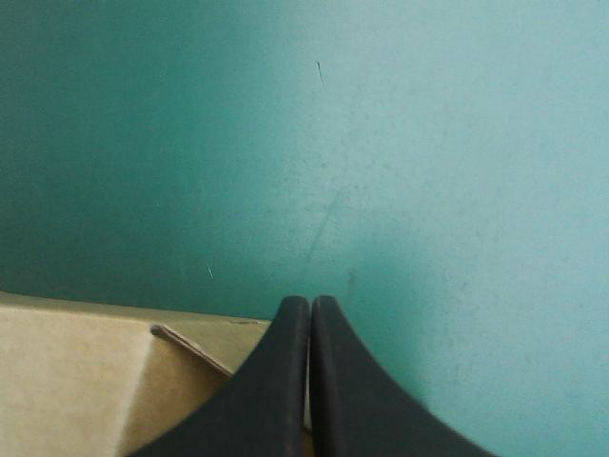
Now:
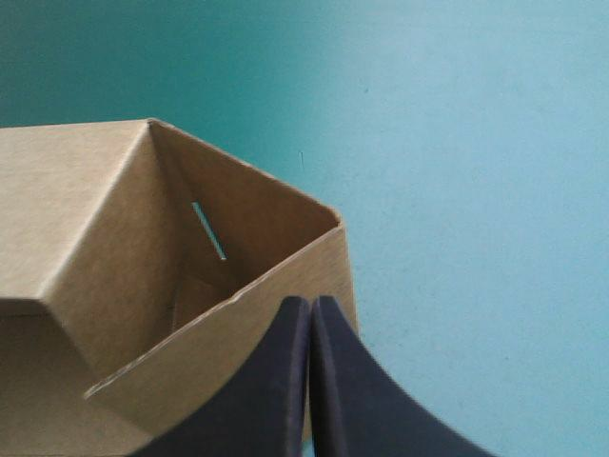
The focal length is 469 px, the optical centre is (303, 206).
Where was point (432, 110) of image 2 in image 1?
out of view
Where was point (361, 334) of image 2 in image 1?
[414, 291]
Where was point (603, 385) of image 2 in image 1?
out of view
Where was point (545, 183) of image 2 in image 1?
out of view
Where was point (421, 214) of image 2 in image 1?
[477, 137]
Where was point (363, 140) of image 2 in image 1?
[398, 37]
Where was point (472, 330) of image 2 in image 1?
[542, 277]
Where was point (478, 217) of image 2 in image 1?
[550, 135]
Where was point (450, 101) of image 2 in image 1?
out of view
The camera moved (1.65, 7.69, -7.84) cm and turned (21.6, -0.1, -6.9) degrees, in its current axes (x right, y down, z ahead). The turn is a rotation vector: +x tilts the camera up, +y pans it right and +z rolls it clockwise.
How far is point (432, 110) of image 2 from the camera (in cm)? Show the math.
Same point in image 1: out of view, so can't triangulate
Estimated depth ≈ 41.9 cm
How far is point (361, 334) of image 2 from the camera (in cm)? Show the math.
Same point in image 1: (414, 291)
Lens distortion: small
Corrected for the turn = (414, 291) rotated by (-21.6, 0.1, 6.9) degrees = (409, 513)
Disparity in y = 513 - 334 = 179 px
Pixels from centre = 513 - 206 = 307 px
Depth = (focal length * move down - pixels from centre * move ahead) / disparity = (469 * 7.69 - 307 * (-7.84)) / 179 = (3606.61 - (-2406.88)) / 179 = 6013.49 / 179 = 33.6 cm
